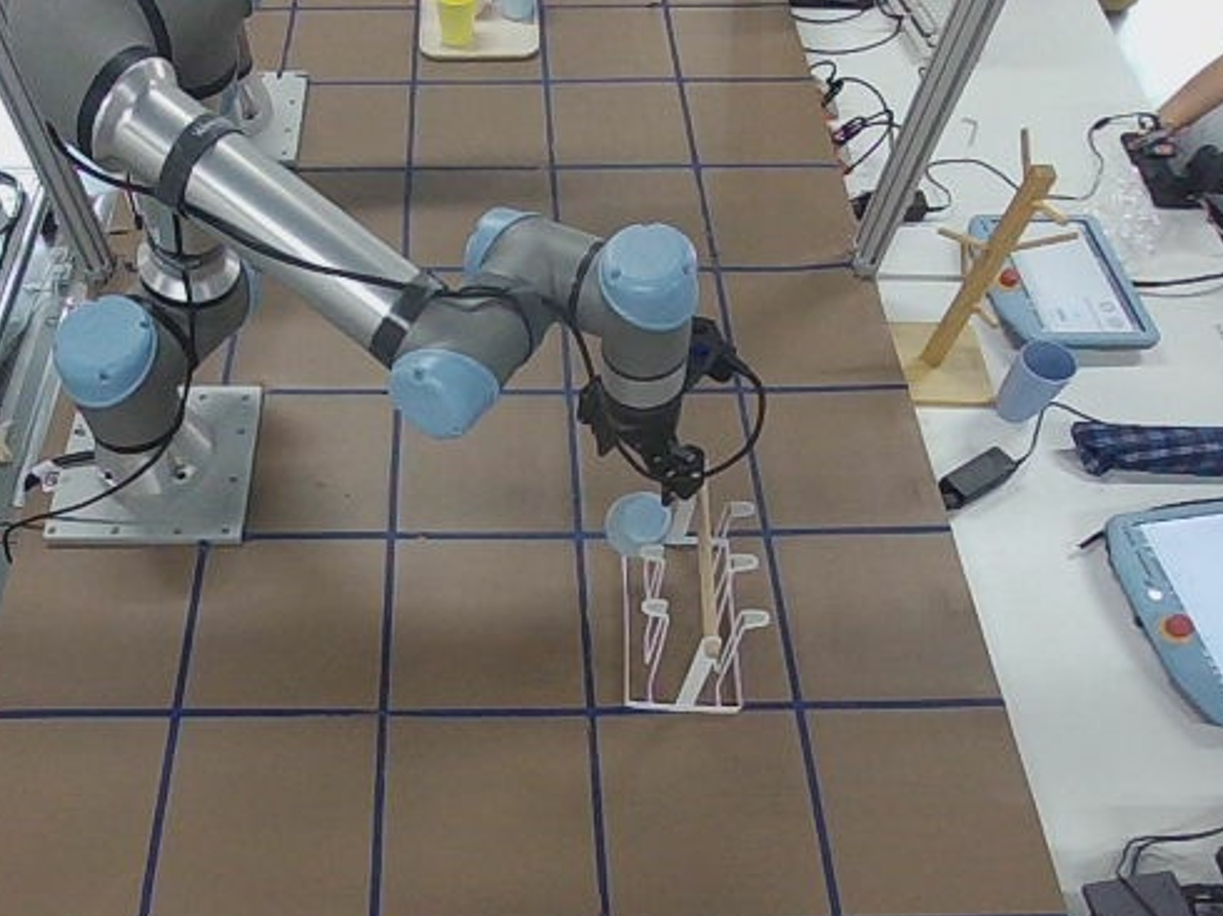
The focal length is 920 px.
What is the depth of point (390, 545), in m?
1.17
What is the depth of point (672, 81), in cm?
165.0
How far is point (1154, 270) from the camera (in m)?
1.51
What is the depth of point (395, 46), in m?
1.71
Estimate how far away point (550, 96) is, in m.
1.64
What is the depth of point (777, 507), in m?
1.20
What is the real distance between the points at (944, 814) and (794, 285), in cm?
80.6
